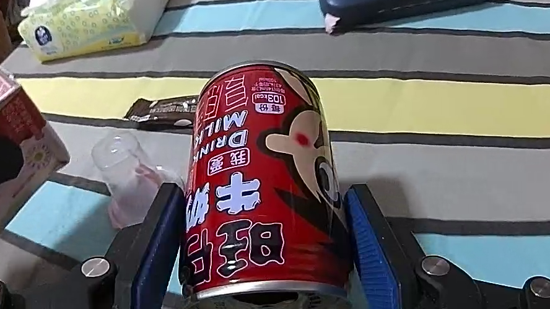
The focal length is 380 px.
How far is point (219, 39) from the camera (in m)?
0.29
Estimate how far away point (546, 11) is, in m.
0.24
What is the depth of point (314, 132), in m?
0.12
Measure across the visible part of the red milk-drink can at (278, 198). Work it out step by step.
Actual size ≈ 4.4 cm
Opposite edges: (186, 198), (341, 198)
Size in pixels = 341 - 186 = 155 px
